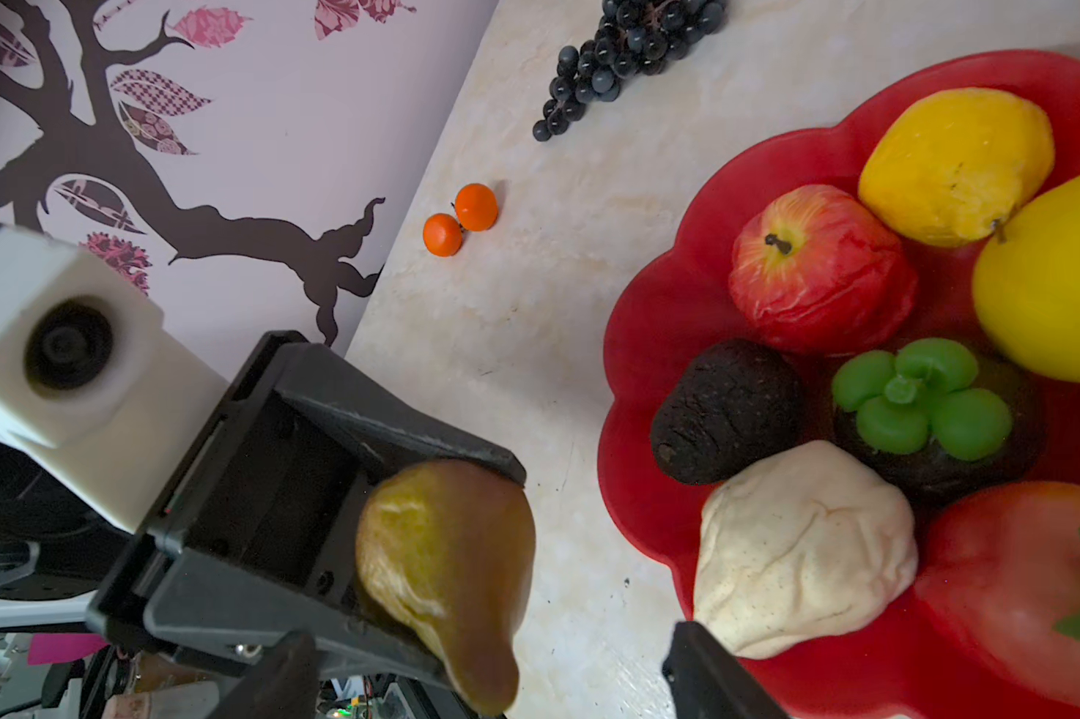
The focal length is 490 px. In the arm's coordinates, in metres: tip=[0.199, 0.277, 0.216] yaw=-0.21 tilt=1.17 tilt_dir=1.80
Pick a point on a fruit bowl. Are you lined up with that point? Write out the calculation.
Fruit bowl: pixel (845, 671)
Going straight down, the gripper lands at: (785, 674)
Offset right in the image ≈ 0.019 m
Offset up in the image ≈ 0.001 m
Image right, in the arm's axes = (cos(yaw), sin(yaw)) = (cos(-0.21), sin(-0.21)) = (0.978, -0.208)
Image up, in the arm's axes = (-sin(yaw), cos(yaw)) = (0.208, 0.978)
Move = offset right × image right + offset up × image up = 0.019 × (0.978, -0.208) + 0.001 × (0.208, 0.978) = (0.019, -0.003) m
Target = tip + move = (0.199, 0.277) + (0.019, -0.003) = (0.218, 0.274) m
Length of the move = √(0.019² + (-0.003)²) = 0.019 m
Lined up (within 0.02 m)? 0.019 < 0.02, so yes
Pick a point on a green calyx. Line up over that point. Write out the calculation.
Green calyx: pixel (908, 394)
Going straight down, the gripper lands at: (785, 674)
Offset right in the image ≈ 0.071 m
Offset up in the image ≈ 0.076 m
Image right, in the arm's axes = (cos(yaw), sin(yaw)) = (cos(-0.21), sin(-0.21)) = (0.978, -0.208)
Image up, in the arm's axes = (-sin(yaw), cos(yaw)) = (0.208, 0.978)
Move = offset right × image right + offset up × image up = 0.071 × (0.978, -0.208) + 0.076 × (0.208, 0.978) = (0.085, 0.060) m
Target = tip + move = (0.199, 0.277) + (0.085, 0.060) = (0.284, 0.337) m
Length of the move = √(0.085² + 0.060²) = 0.104 m
Lined up before the move (within 0.02 m)? 0.104 ≥ 0.02, so no
